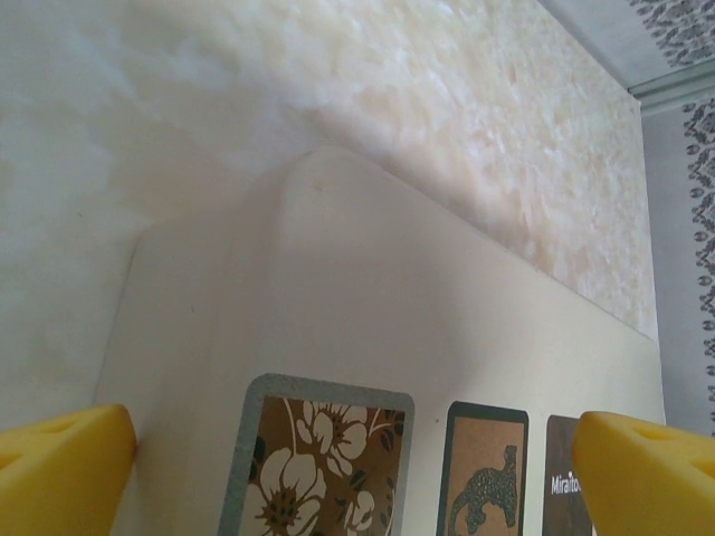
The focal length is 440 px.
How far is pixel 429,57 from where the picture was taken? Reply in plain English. It's roughly 253 millimetres from the lens.
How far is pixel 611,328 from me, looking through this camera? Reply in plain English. Pixel 611,328 sits about 178 millimetres away.
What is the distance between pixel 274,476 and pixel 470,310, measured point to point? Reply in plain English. About 62 millimetres.
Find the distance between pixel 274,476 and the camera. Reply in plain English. Somewhere near 68 millimetres.
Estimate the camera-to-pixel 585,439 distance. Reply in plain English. About 91 millimetres.
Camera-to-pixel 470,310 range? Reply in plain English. 109 millimetres from the camera.
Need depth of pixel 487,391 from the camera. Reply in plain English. Around 111 millimetres.
